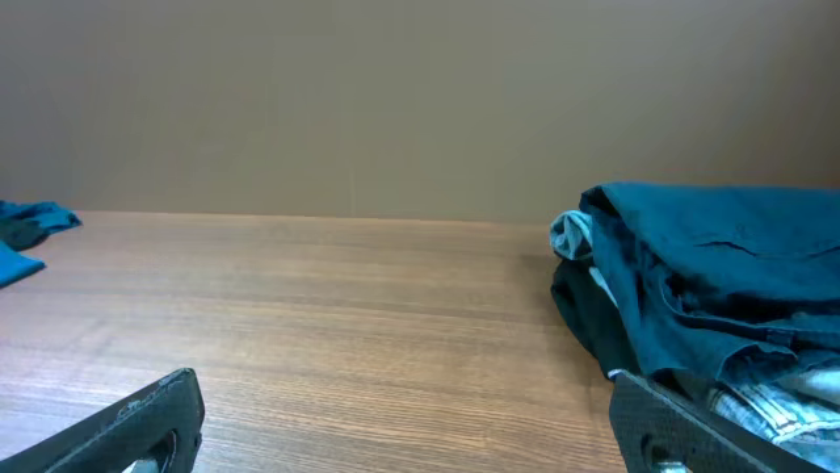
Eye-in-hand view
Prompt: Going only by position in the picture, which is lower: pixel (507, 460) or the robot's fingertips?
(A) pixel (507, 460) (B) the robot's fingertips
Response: A

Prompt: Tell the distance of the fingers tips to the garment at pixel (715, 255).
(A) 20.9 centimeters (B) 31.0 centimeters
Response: B

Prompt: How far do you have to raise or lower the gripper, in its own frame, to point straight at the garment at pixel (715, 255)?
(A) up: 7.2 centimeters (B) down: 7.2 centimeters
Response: B

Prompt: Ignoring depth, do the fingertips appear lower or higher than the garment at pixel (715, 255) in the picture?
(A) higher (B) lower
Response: B

